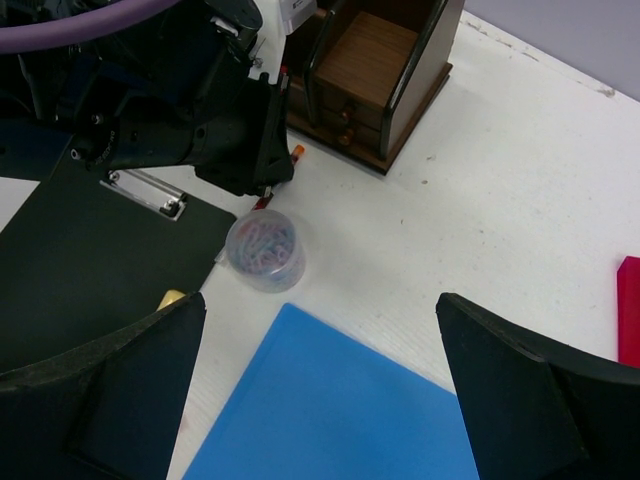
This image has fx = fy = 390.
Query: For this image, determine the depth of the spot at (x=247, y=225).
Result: Roughly 0.322 m.
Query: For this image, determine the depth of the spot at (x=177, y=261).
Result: Roughly 0.369 m.
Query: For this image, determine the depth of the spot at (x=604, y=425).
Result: Roughly 0.062 m.
